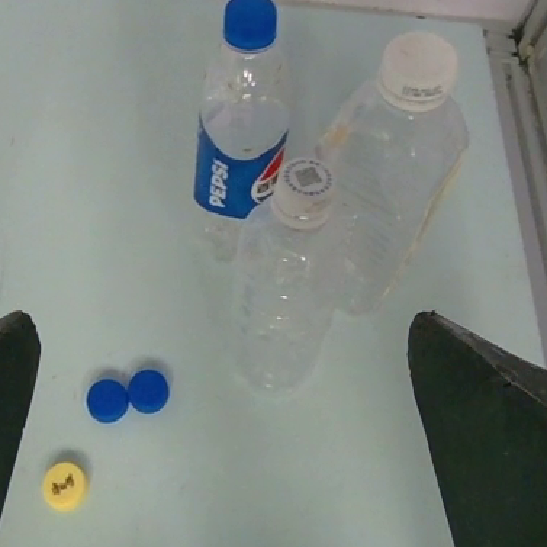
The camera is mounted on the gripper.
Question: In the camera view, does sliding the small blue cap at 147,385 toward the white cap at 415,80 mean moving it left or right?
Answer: right

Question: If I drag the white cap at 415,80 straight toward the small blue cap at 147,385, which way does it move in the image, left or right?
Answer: left

